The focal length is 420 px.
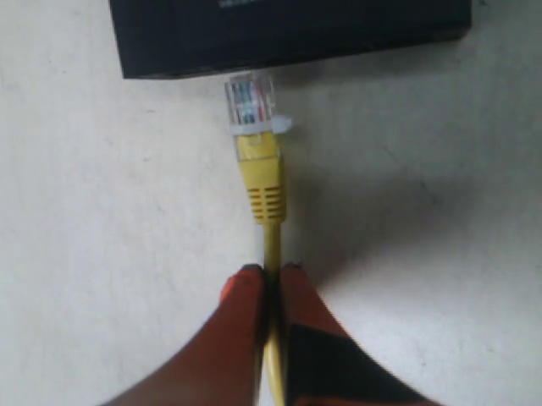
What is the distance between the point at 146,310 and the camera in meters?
0.149

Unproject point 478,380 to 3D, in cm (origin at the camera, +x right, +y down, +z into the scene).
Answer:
(5.6, 5.2, 11.2)

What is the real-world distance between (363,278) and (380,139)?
4.0 centimetres

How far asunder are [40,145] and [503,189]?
0.149 metres

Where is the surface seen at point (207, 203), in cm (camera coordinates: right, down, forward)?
(-1.9, 0.6, 13.0)

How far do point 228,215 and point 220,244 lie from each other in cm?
1.0

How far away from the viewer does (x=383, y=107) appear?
10.7 cm

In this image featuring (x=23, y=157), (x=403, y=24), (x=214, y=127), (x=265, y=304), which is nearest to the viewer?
(x=403, y=24)

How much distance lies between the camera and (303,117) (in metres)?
0.114

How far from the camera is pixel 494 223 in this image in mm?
103

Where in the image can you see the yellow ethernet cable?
(260,174)

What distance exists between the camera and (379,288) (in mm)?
117

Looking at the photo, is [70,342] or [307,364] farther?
[70,342]

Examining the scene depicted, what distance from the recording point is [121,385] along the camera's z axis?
0.529 ft

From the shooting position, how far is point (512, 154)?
9.9cm

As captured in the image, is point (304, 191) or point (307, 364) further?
point (304, 191)

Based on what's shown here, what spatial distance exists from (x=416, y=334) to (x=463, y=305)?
0.050 ft

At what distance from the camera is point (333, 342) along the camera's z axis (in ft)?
0.256

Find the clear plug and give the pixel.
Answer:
[251,101]
